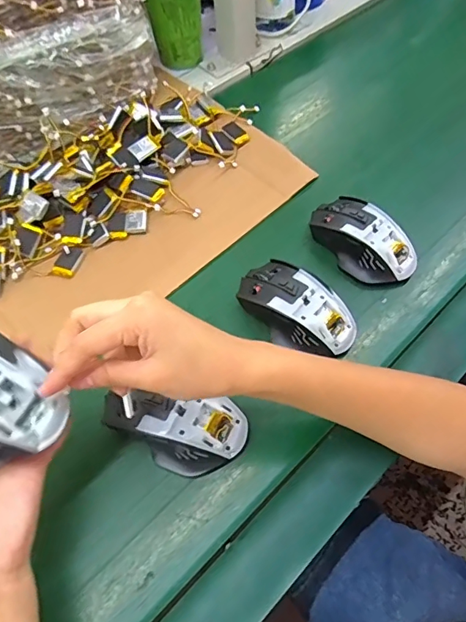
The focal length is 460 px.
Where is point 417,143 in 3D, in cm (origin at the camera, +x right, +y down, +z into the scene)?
(47.6, -42.4, 116.8)

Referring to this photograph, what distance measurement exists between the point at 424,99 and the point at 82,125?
0.854 metres

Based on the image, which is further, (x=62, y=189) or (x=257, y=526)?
(x=62, y=189)

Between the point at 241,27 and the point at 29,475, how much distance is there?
0.591 meters

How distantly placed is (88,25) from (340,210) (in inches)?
12.48

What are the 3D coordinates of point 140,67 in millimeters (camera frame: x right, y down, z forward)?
(-105, -283, 576)

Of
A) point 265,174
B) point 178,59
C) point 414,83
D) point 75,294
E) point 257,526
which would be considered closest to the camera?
point 257,526

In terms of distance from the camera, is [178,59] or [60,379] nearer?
[60,379]

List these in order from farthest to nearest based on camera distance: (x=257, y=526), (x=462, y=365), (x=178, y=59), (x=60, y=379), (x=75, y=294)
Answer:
1. (x=178, y=59)
2. (x=75, y=294)
3. (x=462, y=365)
4. (x=257, y=526)
5. (x=60, y=379)

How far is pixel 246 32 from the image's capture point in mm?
639

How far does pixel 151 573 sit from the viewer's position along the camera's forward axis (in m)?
0.329

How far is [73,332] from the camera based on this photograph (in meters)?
0.299

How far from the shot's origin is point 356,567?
39.8 centimetres

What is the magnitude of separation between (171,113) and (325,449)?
433 millimetres

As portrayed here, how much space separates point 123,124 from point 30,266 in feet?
0.649

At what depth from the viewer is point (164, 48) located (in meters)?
0.647

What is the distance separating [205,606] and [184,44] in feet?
2.102

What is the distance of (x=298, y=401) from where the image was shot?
1.008ft

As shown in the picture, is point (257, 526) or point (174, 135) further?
point (174, 135)

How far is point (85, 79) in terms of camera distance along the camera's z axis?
54.2 centimetres

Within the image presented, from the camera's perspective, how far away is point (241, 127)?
57.9 centimetres

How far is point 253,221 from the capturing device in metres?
0.517

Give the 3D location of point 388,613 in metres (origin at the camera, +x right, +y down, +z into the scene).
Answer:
(0.143, 0.280, 0.393)
